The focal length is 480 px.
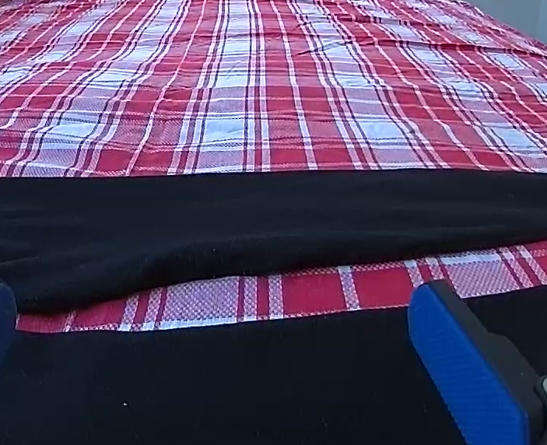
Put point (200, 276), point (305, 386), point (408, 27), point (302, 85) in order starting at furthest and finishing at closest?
point (408, 27)
point (302, 85)
point (200, 276)
point (305, 386)

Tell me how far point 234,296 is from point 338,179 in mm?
165

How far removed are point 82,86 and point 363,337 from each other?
1.648ft

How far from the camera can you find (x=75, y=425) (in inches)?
7.85

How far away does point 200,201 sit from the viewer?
36.9 centimetres

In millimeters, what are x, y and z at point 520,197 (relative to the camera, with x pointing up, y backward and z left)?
(13, -358, -206)

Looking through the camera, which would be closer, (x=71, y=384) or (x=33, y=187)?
(x=71, y=384)

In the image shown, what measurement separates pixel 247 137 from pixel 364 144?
120 millimetres

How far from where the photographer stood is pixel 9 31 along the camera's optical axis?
0.867m

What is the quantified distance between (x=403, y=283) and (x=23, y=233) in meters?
0.273

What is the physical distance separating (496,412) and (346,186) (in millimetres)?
315

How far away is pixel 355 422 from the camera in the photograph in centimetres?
20.0

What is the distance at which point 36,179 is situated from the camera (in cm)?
39.2

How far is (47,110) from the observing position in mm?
504

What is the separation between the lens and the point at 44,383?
0.219m

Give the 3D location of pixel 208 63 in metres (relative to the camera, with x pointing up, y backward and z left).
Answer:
(0.237, -0.680, 0.095)

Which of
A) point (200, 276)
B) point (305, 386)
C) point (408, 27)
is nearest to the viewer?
point (305, 386)

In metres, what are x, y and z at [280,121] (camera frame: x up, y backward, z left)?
(0.109, -0.511, -0.008)

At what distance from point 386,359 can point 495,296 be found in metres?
0.076

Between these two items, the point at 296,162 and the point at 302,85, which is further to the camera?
the point at 302,85

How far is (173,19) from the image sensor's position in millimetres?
908

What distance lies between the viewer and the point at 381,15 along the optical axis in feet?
3.325

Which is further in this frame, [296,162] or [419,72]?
[419,72]
